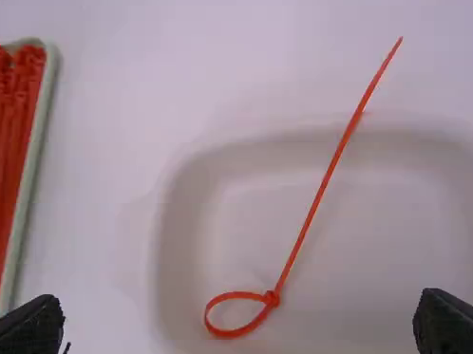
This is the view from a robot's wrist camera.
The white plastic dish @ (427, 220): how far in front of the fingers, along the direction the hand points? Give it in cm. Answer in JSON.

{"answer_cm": 10.8}

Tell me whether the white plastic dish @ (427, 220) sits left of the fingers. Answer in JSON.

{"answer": false}

